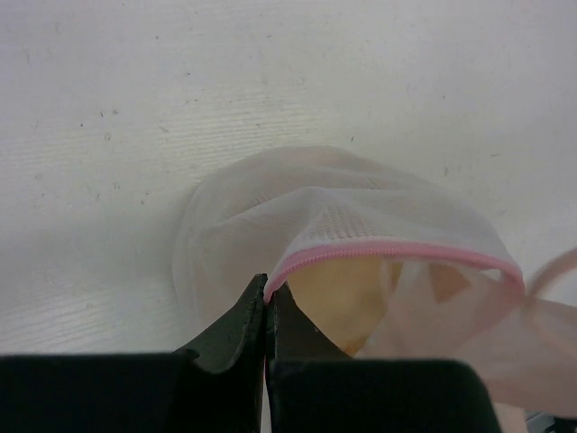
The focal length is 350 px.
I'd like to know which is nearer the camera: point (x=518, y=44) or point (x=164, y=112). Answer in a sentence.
Of point (x=518, y=44) and point (x=164, y=112), the one in front from the camera's view is point (x=164, y=112).
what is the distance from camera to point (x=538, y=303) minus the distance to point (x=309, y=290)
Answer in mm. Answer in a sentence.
The depth gap between point (x=309, y=290) and the farther point (x=538, y=303) is 143 mm.
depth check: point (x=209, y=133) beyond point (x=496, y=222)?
no
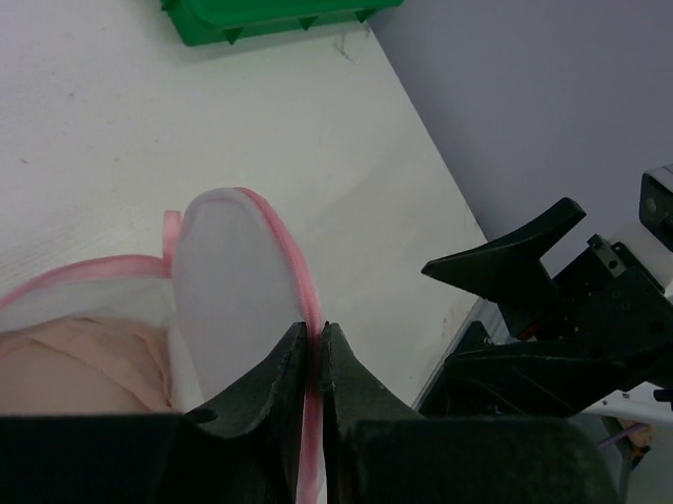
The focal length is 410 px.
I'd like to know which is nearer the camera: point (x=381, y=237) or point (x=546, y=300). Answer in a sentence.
Of point (x=381, y=237) and point (x=546, y=300), the one in front from the camera's view is point (x=546, y=300).
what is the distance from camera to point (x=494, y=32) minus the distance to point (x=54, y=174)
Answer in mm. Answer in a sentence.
The depth gap between point (x=54, y=174) and the farther point (x=494, y=32) is 266 mm.
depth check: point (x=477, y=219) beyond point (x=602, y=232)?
yes
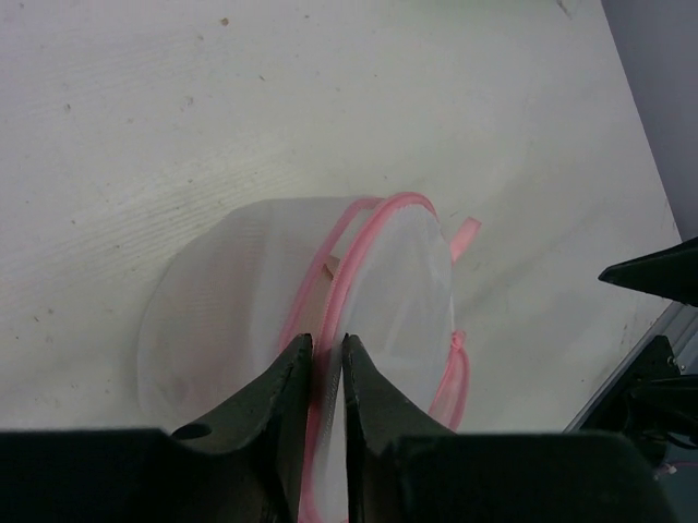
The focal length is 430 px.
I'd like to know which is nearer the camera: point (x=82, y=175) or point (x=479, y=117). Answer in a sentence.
Of point (x=82, y=175) and point (x=479, y=117), the one in front from the camera's view is point (x=82, y=175).
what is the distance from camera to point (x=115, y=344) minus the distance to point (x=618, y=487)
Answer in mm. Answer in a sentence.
The depth gap between point (x=618, y=487) and the farther point (x=115, y=344) is 233 mm.
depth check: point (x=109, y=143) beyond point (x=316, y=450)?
yes
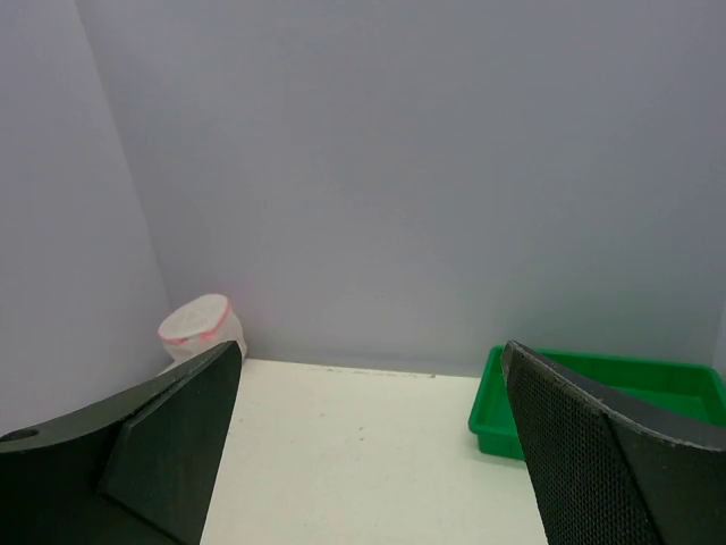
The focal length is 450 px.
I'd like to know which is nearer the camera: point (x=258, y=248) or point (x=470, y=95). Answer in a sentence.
Of point (x=258, y=248) and point (x=470, y=95), the one in front from the camera's view is point (x=470, y=95).
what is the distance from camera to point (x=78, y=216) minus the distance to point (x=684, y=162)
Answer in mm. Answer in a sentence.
The depth gap between point (x=684, y=162) and the farther point (x=78, y=216) is 254 mm.
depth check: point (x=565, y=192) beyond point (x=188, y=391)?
yes
